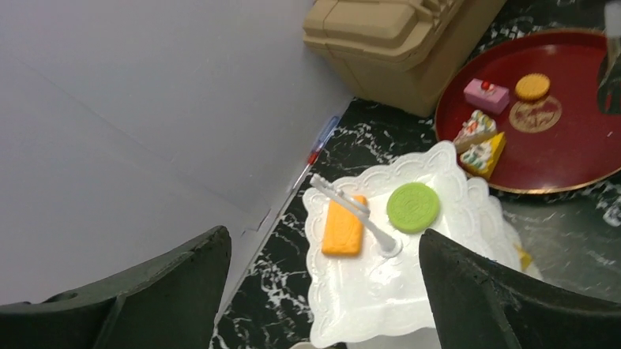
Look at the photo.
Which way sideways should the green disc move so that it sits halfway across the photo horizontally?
left
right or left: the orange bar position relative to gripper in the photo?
right
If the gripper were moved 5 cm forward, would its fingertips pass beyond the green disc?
nope
